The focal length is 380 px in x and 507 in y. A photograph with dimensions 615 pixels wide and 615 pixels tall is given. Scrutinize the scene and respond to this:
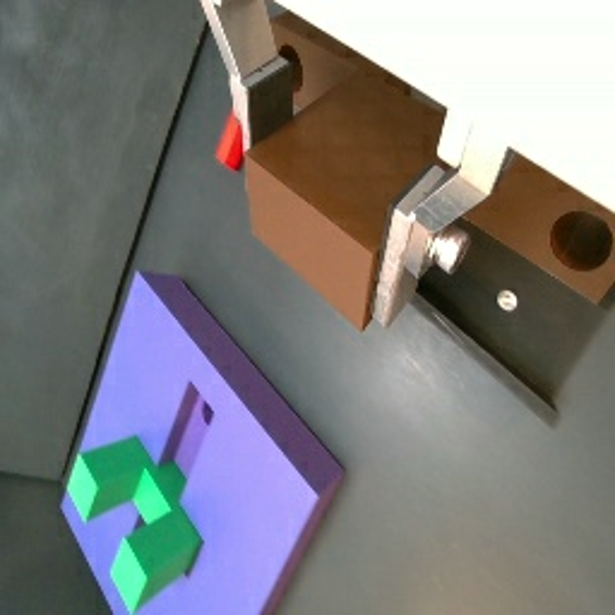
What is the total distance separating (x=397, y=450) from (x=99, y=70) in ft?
1.268

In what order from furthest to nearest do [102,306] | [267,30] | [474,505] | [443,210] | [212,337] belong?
[102,306] > [212,337] > [474,505] > [267,30] > [443,210]

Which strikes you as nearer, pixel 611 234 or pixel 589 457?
pixel 611 234

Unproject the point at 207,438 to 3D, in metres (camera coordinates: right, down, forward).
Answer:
(-0.076, 0.080, 0.310)

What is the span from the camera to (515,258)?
24.6cm

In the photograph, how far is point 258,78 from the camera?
0.146 meters

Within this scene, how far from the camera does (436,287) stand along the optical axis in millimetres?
271

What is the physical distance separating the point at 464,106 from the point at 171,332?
30.2 cm

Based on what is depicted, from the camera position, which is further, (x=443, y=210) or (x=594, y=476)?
(x=594, y=476)

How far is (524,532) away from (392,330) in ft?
0.437

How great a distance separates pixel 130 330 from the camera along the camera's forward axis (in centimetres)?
35.9

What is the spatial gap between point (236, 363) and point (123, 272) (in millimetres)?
205

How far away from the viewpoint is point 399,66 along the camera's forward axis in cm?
7.6

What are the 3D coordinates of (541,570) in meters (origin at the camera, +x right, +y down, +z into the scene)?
(0.157, 0.127, 0.242)

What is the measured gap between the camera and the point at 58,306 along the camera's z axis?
43.1 centimetres

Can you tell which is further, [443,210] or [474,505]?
[474,505]

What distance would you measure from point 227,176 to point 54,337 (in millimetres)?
260

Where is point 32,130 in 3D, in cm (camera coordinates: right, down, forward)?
(-26.7, -13.4, 37.2)

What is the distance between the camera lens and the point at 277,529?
277 mm

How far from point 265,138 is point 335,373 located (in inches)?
7.36

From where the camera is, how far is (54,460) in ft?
1.607

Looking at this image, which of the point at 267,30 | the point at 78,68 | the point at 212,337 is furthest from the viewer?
the point at 78,68

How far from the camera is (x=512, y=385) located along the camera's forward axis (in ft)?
0.689
